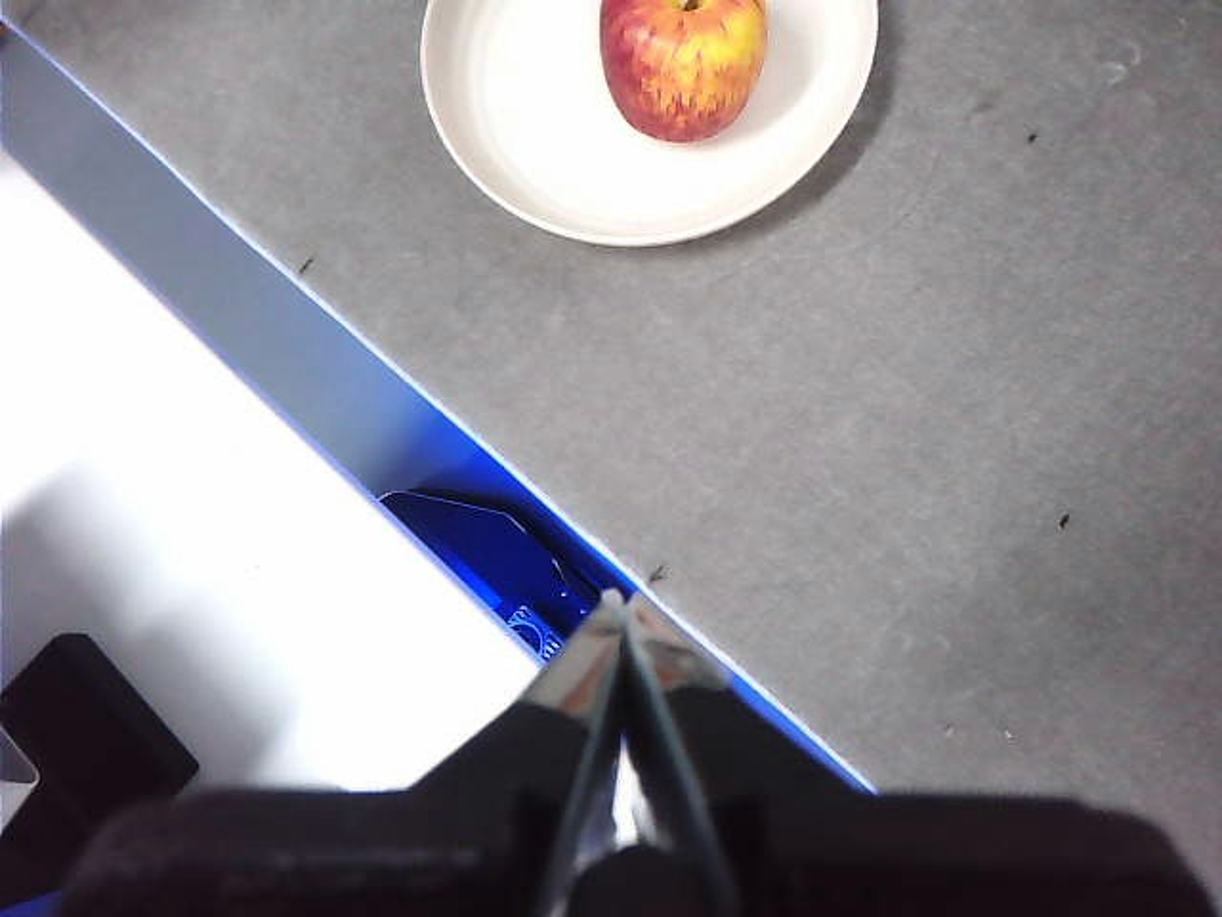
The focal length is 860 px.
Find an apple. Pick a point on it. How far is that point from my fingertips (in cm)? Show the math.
Where the fingertips would meet: at (625, 621), depth: about 13.4 cm
Apple: at (684, 63), depth: about 33.1 cm
Forward = object depth - fingertip depth = 33.1 - 13.4 = 19.7 cm
Right of the fingertips: about 2.2 cm
Down from the fingertips: about -17.6 cm
Straight-line distance = sqrt(forward^2 + right^2 + down^2) = sqrt(19.7^2 + 2.2^2 + (-17.6)^2) = 26.5 cm
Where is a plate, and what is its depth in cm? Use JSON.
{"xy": [554, 117], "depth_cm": 40.1}
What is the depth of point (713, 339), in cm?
37.4
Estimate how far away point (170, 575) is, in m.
0.38
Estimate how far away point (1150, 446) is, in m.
0.34
